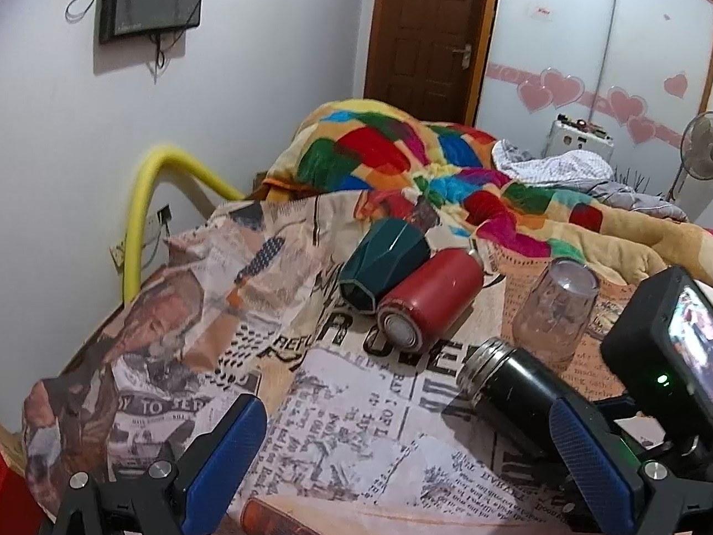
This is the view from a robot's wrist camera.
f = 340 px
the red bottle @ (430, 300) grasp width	2.2 in
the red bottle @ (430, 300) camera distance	11.1 in
